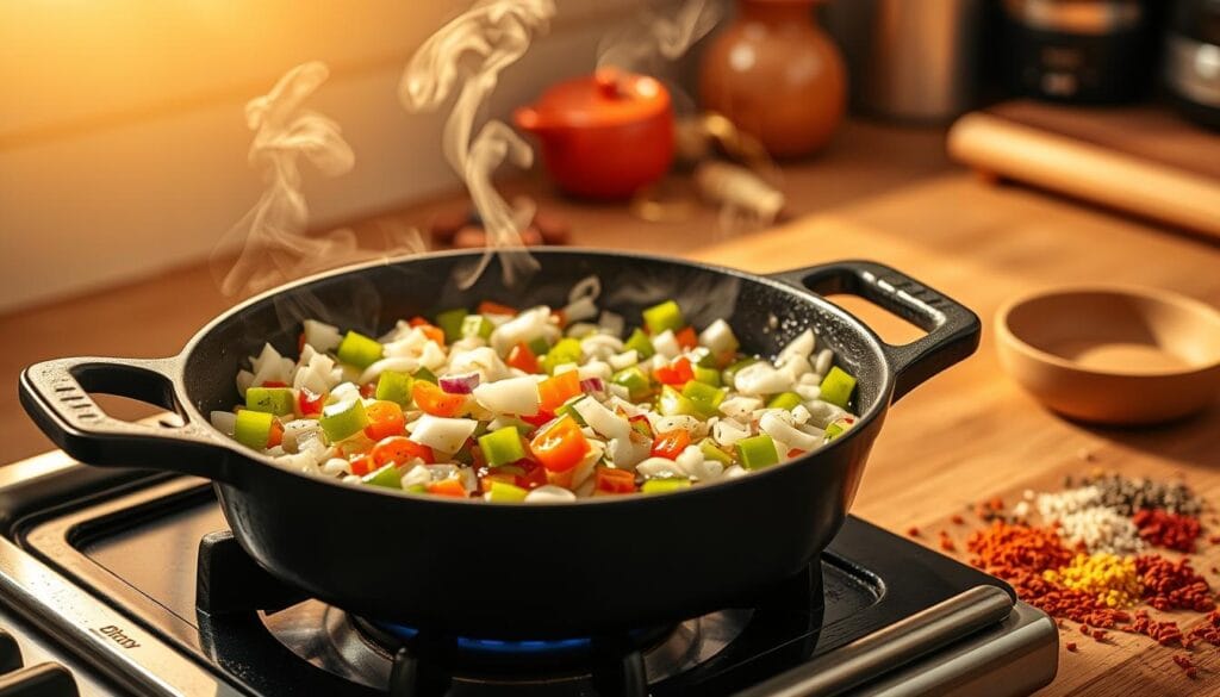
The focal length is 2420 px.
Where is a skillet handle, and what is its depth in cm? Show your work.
Position in the image: (111, 434)
Endpoints: (20, 378), (234, 458)
Apparent size = √((234 − 20)² + (458 − 378)²) = 228 px
Actual size ≈ 8.9 cm
Depth = focal length × actual size / apparent size = 2420 × 8.9 / 228 = 94.5 cm
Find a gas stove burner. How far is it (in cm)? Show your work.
Position in the image: (492, 655)
Endpoints: (268, 630), (722, 648)
Apparent size = √((722 − 268)² + (648 − 630)²) = 454 px
Actual size ≈ 19.5 cm
Depth = focal length × actual size / apparent size = 2420 × 19.5 / 454 = 103.9 cm
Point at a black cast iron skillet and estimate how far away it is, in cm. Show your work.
Position in the image: (480, 535)
Endpoints: (70, 454), (971, 352)
Apparent size = √((971 − 70)² + (454 − 352)²) = 907 px
Actual size ≈ 35.7 cm
Depth = focal length × actual size / apparent size = 2420 × 35.7 / 907 = 95.3 cm
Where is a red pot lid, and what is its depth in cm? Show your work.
Position in the image: (597, 101)
Endpoints: (516, 113), (667, 91)
Apparent size = √((667 − 516)² + (113 − 91)²) = 153 px
Actual size ≈ 10.1 cm
Depth = focal length × actual size / apparent size = 2420 × 10.1 / 153 = 159.8 cm
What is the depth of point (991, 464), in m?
1.256
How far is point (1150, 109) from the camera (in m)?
1.668
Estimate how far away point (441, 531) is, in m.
0.925
